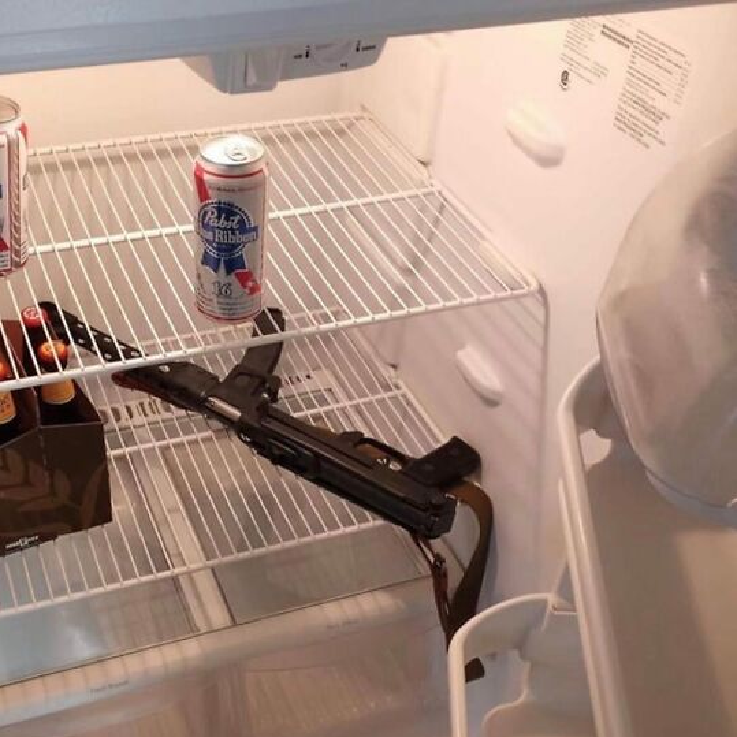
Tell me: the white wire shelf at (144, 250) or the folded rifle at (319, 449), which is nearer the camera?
the folded rifle
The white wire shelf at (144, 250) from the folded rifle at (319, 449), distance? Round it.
37 centimeters
